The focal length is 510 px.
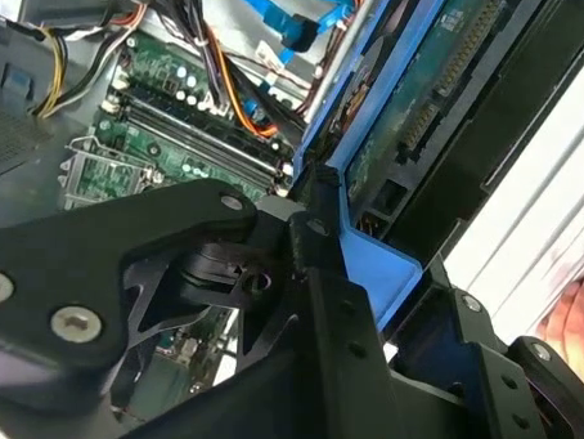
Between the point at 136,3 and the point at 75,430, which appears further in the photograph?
the point at 136,3

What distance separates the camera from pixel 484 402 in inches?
3.22

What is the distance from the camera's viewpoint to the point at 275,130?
378 millimetres

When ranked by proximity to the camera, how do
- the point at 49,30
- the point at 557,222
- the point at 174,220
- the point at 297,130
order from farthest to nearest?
the point at 557,222 > the point at 49,30 > the point at 297,130 > the point at 174,220

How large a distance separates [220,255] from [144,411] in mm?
357

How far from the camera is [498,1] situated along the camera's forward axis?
0.11m

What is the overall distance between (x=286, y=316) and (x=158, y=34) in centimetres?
36.2

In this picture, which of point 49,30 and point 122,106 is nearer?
point 49,30

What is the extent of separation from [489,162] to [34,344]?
0.335 ft

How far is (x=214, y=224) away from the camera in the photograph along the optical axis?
0.337ft

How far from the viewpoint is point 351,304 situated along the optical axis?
0.09 m

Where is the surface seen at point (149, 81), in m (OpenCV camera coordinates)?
(-0.111, -0.107, 0.415)

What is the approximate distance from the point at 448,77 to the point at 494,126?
1.6cm

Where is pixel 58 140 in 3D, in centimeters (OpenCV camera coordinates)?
(-17.7, -5.9, 40.6)

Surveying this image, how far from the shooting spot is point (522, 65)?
11.3cm

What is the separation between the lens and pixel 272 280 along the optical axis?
11.1 cm

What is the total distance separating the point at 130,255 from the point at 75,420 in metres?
0.03

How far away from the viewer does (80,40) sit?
417 millimetres

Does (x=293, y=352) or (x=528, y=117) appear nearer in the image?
(x=293, y=352)

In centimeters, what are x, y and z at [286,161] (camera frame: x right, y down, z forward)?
(-0.4, -4.6, 41.5)

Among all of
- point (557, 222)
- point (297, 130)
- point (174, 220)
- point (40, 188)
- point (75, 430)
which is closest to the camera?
point (75, 430)

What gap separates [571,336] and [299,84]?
33.0 cm

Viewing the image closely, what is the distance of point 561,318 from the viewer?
0.45 metres
